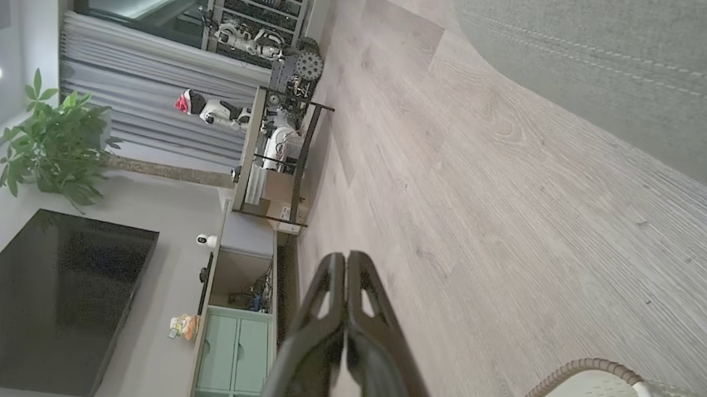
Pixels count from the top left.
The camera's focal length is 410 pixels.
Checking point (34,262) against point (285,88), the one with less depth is point (34,262).
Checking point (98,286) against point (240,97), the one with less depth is point (98,286).
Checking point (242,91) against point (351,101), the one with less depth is point (351,101).
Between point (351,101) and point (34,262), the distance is 189 centimeters.
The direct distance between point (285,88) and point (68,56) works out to 184 centimeters.
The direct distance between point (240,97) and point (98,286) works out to 214 centimeters.
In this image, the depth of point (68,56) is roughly 341 centimeters.
